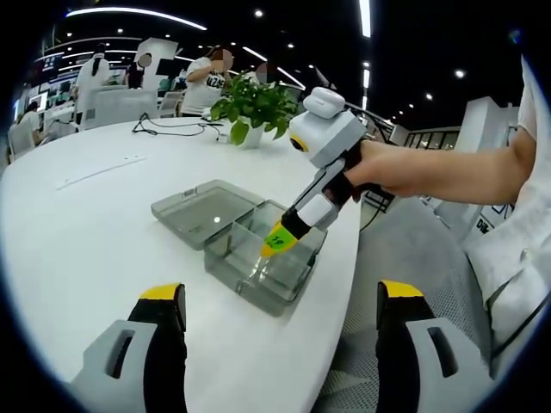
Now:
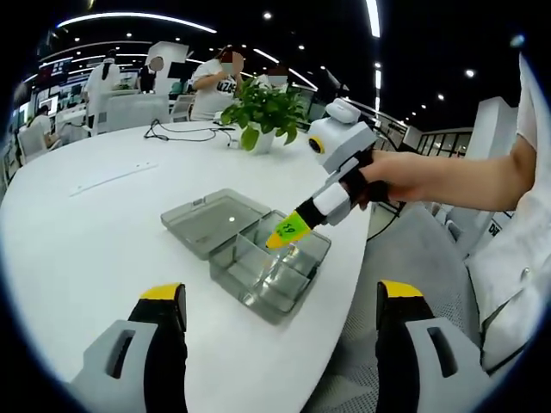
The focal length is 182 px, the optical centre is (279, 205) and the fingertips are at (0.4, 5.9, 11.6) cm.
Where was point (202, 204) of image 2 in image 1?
[194, 194]
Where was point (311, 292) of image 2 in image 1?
[310, 282]
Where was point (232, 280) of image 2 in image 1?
[229, 269]
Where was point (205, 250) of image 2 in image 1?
[199, 240]
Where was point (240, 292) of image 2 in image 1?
[238, 282]
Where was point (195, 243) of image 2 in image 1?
[187, 233]
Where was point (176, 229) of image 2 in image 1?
[168, 219]
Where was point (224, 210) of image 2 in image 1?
[216, 200]
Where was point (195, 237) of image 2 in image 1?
[188, 227]
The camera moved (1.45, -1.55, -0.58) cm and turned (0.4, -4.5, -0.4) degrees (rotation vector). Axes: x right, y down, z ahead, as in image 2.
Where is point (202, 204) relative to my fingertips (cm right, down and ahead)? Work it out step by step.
Match in image 1: (194, 194)
Lens distortion: small
With the camera's turn undone = (194, 194) rotated by (-0.4, 4.5, 0.4) degrees = (211, 195)
Shift in x = 211 - 202 = 9 px, too small to triangulate
Depth by eye ≈ 31.1 cm
Right of the camera ≈ -14.0 cm
Down from the camera ≈ -0.3 cm
From the fingertips = (right, down, depth) - fingertips = (-14.0, -0.3, 31.1) - (0.4, 5.9, 11.6) = (-14.4, -6.2, 19.5) cm
Would the fingertips close on that exact spot? no
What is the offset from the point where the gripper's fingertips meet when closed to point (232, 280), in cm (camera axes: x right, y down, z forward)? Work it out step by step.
Match in image 1: (229, 269)
Lens distortion: too large to triangulate
Depth by eye ≈ 18.5 cm
Right of the camera ≈ -5.3 cm
Down from the camera ≈ 8.2 cm
From the fingertips = (right, down, depth) - fingertips = (-5.3, 8.2, 18.5) - (0.4, 5.9, 11.6) = (-5.7, 2.3, 6.9) cm
Would the fingertips close on that exact spot? no
